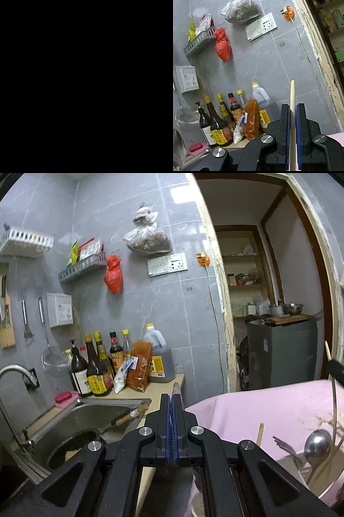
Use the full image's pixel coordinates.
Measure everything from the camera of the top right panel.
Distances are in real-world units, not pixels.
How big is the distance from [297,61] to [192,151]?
2.460ft

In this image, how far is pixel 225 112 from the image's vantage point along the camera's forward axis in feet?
2.78

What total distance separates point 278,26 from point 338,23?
1.36 meters

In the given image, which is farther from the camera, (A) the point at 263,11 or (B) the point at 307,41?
(A) the point at 263,11

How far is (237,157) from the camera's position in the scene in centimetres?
7.4

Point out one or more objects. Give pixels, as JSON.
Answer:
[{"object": "pale wooden chopstick", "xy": [292, 153]}]

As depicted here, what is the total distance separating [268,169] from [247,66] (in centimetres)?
77.8

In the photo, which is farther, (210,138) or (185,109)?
(185,109)

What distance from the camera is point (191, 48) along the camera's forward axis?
0.91 meters

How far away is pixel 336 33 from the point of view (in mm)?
1699

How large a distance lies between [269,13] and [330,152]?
0.75m

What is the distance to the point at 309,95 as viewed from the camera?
686 mm

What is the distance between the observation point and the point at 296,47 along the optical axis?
676 millimetres

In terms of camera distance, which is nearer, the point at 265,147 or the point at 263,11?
the point at 265,147

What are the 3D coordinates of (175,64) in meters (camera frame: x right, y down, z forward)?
(-0.540, -0.120, 0.881)

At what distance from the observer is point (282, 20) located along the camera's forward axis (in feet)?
2.23

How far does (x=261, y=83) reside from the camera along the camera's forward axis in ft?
2.64

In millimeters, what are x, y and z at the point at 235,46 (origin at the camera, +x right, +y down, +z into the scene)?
(-135, -217, 851)
